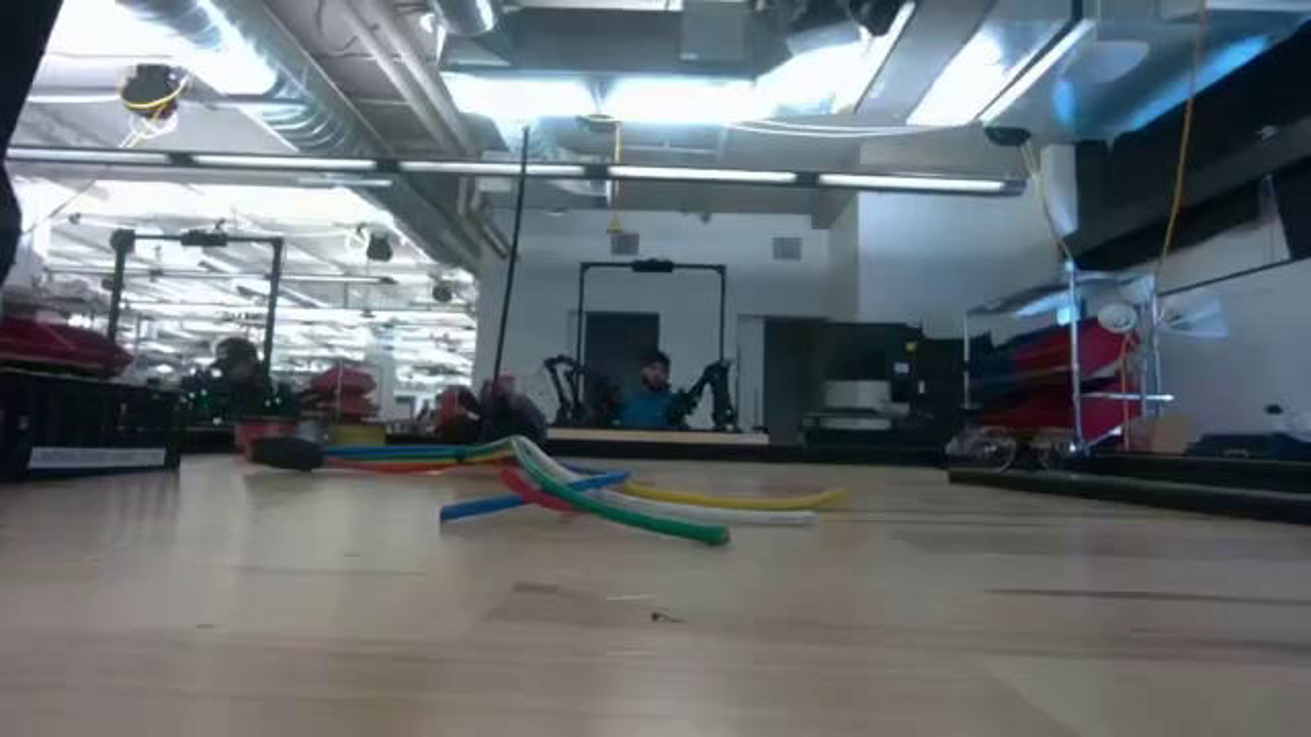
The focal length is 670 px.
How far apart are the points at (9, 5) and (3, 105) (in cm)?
5.5
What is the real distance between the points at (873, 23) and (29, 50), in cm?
58.7
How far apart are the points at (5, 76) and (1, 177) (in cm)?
5.7
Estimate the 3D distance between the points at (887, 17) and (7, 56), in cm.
60.6
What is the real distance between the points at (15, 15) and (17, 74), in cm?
3.2
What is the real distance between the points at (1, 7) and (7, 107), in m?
0.054
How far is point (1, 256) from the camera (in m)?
0.392
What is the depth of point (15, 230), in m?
0.398
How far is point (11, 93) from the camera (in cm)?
38.8
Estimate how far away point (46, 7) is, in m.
0.393
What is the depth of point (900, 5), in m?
0.557
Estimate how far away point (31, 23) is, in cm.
38.8
